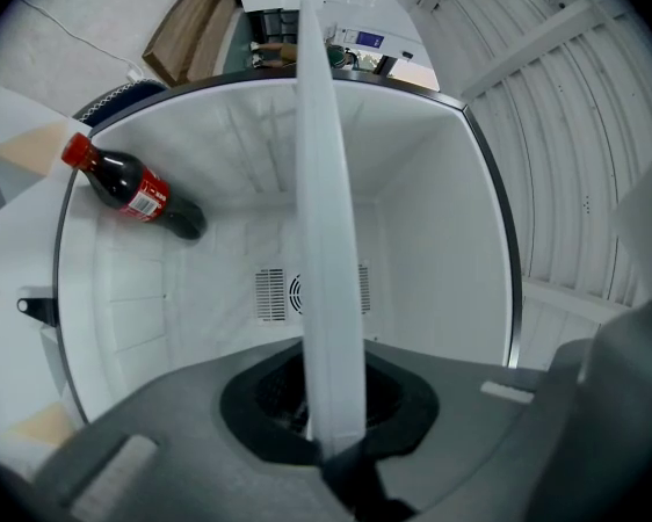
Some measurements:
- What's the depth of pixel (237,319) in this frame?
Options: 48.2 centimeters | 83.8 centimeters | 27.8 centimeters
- 27.8 centimeters
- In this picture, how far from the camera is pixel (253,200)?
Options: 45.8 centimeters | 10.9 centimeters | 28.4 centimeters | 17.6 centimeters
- 28.4 centimeters
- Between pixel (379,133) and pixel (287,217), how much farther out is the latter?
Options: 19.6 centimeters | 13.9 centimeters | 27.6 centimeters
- 13.9 centimeters
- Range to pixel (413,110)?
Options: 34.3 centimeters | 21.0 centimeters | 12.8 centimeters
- 12.8 centimeters
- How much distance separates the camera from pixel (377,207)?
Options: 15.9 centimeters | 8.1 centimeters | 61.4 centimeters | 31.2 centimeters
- 31.2 centimeters
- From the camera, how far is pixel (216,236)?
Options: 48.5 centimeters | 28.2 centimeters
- 28.2 centimeters
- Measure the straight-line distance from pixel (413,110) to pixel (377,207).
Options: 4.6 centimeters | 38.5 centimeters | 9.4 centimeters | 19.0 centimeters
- 19.0 centimeters
